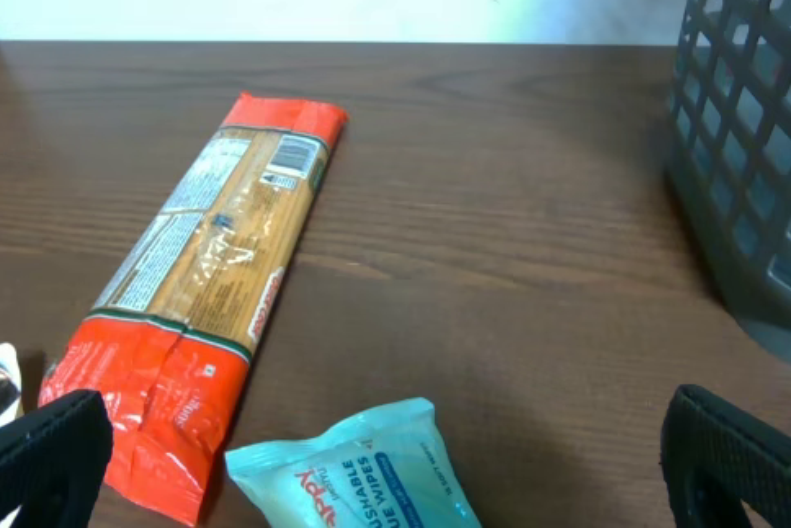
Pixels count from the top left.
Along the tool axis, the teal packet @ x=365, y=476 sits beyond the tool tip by 0.055 meters.
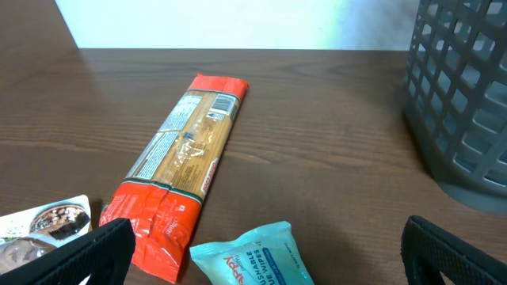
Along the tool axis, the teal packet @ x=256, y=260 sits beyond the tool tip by 0.055 meters.
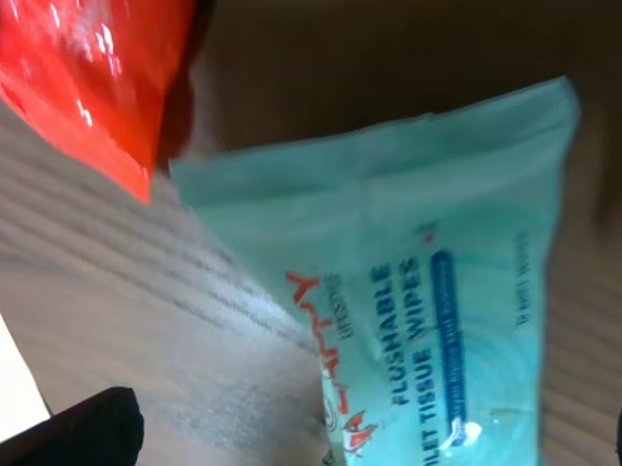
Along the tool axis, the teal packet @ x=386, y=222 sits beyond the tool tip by 0.013 meters.
